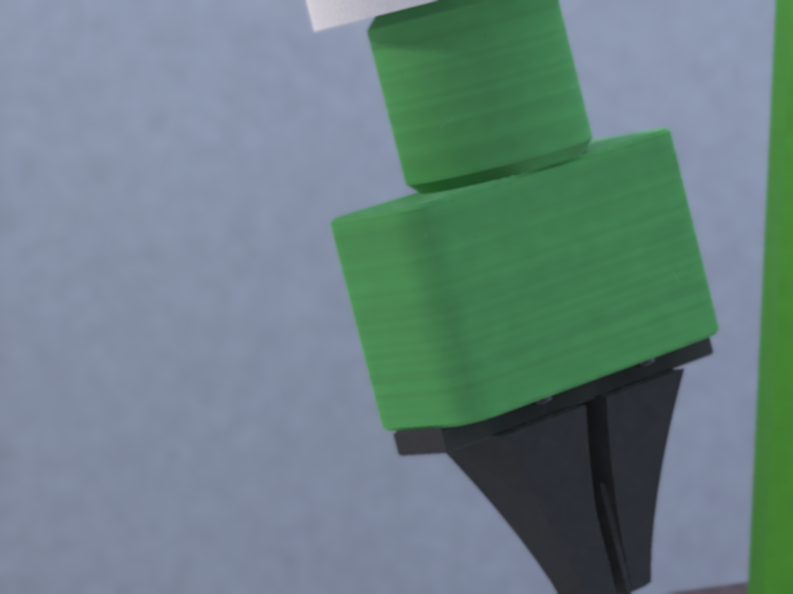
[INFO] sensor-to-point <86, 69> distance: 3.91 m
[INFO] viewer distance to point <640, 570>: 0.76 m
[INFO] measured distance point <640, 570> to point <225, 494>: 3.37 m
[INFO] point <377, 102> → point <450, 114> length: 3.46 m
